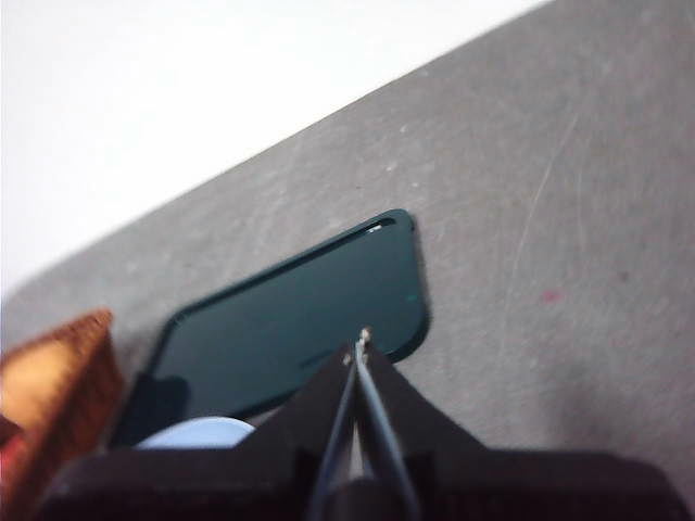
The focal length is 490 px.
1. Is the gap between the camera and the dark flat tray @ (294,319) smaller than 0.2 meters? Reply YES or NO.
NO.
2. How far away does the grey counter @ (543,217) sit from the point where this was shot in metres?
0.324
3. Calculate the distance from the grey counter @ (543,217) to the dark flat tray @ (294,319). In metres, please.
0.190
4. What's the range from the camera to pixel (505,191) in metres?
0.369
5. Distance of pixel (577,159) from the lens in metres?
0.353
6. Let me know the depth of pixel (298,151). In metres, please.
0.704
7. What's the range from the camera to pixel (84,340) in metres?
0.423
